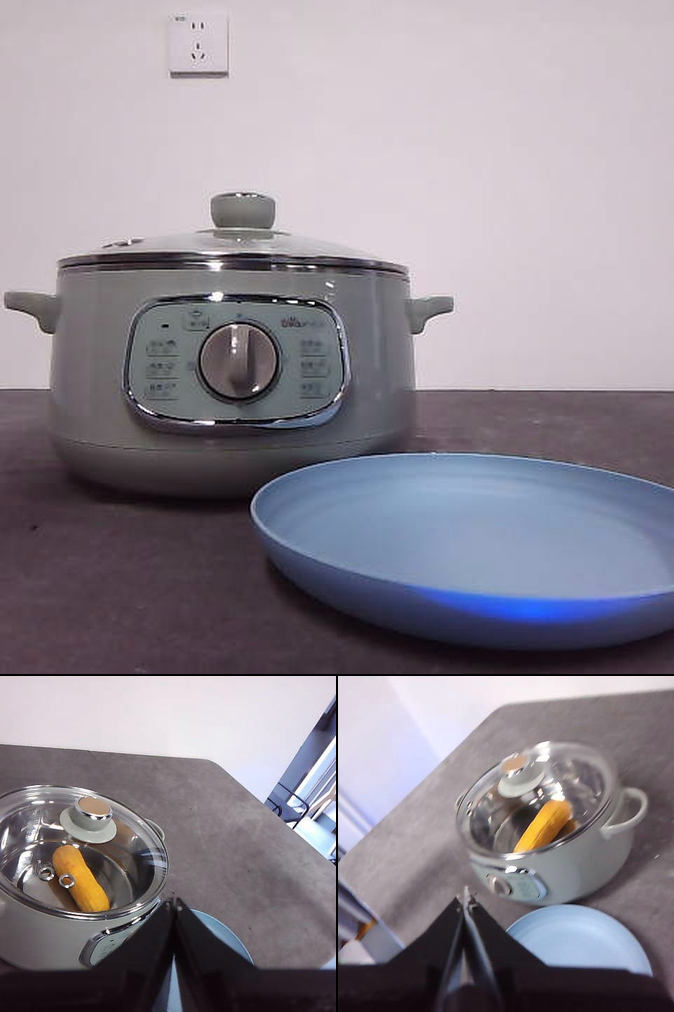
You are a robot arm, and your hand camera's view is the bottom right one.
Work out how far the gripper fingertips are from the corn seen at 543,824. (in m) Number only. 0.377
